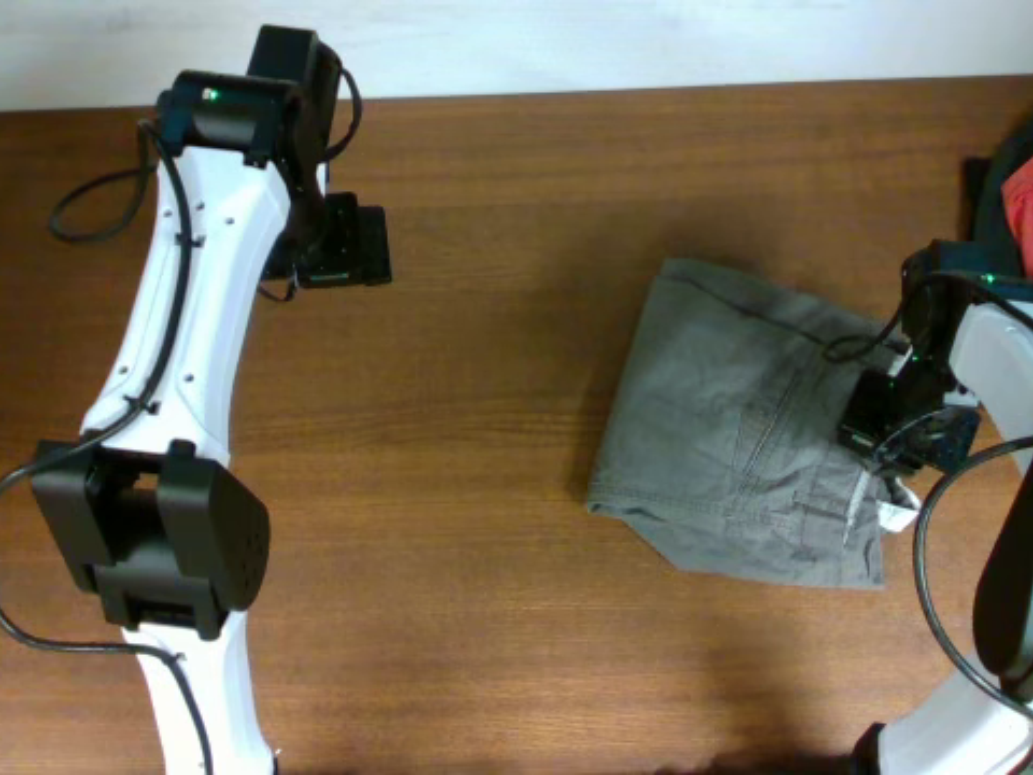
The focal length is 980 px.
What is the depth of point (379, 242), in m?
0.763
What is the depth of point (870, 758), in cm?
70.6
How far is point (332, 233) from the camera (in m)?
0.740
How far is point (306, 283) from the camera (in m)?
0.741
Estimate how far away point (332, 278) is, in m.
0.740
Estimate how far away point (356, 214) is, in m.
0.745
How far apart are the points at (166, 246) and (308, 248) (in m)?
0.180
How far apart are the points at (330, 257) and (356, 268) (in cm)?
2.1
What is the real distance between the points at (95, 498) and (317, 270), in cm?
26.1
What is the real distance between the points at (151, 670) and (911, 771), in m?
0.487
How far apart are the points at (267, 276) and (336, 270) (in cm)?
5.1
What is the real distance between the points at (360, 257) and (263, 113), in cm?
19.0
